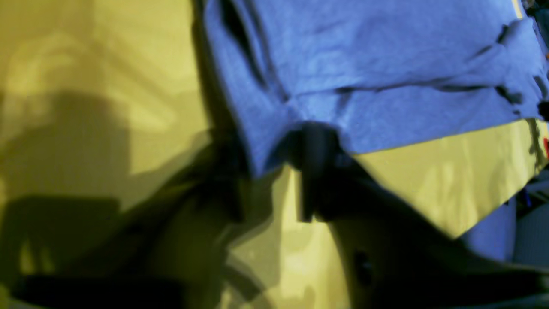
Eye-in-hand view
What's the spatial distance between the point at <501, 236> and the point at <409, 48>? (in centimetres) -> Straight-line distance, the point at <501, 236> to the point at <409, 48>: 114.7 centimeters.
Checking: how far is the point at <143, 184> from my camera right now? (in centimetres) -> The point at <143, 184> lies at roughly 9.8 centimeters from the camera.
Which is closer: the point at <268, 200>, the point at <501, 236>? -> Measured from the camera, the closer of the point at <268, 200> and the point at <501, 236> is the point at <268, 200>.
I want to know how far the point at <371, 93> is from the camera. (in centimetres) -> The range from the camera to the point at <371, 93> is 16.5 centimeters.
